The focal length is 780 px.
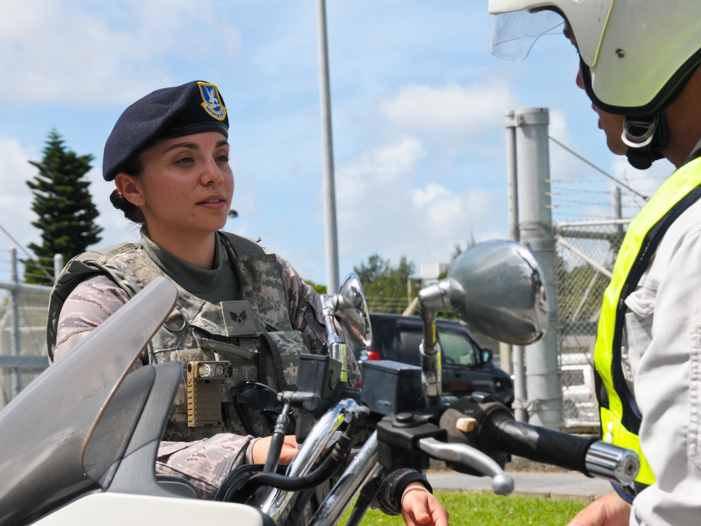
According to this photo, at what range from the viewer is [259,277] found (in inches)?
92.8

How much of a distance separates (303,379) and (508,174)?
224 inches

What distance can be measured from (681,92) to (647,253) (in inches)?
15.6

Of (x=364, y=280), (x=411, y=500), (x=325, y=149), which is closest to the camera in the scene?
(x=411, y=500)

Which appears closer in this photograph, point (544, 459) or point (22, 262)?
point (544, 459)

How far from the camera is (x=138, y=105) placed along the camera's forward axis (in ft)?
7.04

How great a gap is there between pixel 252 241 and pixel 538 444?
1644 millimetres

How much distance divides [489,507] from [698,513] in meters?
4.75

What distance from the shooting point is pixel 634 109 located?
5.17 feet

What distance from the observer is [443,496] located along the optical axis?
6.08 meters

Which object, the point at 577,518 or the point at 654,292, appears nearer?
the point at 654,292

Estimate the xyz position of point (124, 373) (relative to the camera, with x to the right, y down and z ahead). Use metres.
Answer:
(-0.35, 0.17, 1.19)

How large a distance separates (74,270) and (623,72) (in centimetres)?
142

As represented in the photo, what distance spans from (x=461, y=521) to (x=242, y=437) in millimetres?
4046

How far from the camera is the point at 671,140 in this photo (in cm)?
156

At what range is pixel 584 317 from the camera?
745cm

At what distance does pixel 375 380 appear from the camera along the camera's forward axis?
3.84ft

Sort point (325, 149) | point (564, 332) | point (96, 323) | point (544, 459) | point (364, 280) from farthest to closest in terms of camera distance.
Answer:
point (364, 280), point (325, 149), point (564, 332), point (96, 323), point (544, 459)

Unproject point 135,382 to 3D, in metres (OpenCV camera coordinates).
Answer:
(-0.35, 0.19, 1.27)

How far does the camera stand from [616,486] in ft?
5.23

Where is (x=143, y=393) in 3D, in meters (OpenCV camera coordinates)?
(-0.34, 0.21, 1.26)

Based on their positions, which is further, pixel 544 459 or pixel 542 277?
pixel 542 277

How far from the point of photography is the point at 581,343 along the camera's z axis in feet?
23.7
